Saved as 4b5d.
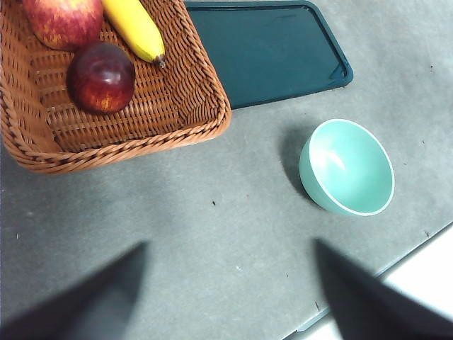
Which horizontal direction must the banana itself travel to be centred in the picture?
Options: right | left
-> right
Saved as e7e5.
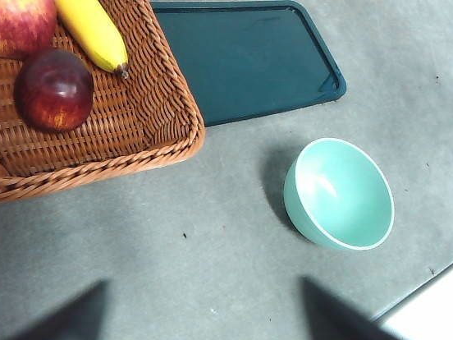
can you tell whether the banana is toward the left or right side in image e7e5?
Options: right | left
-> left
